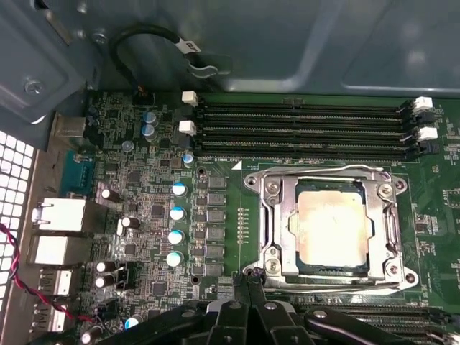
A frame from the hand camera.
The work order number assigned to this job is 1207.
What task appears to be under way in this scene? A robot or hand-held gripper appears to be carrying out assembly or servicing work inside a computer.
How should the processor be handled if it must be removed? It should be released from its retention mechanism first and then lifted straight up by its edges, without touching the contacts.
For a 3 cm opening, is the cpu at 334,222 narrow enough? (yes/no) No
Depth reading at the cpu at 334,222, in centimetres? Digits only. 16.9
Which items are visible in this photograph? A green circuit board with a processor in its socket, long dark memory slots, capacitors, metal connectors and cables is visible inside a metal case, with part of a black gripper at the lower edge.
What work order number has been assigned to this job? Work order 1207.
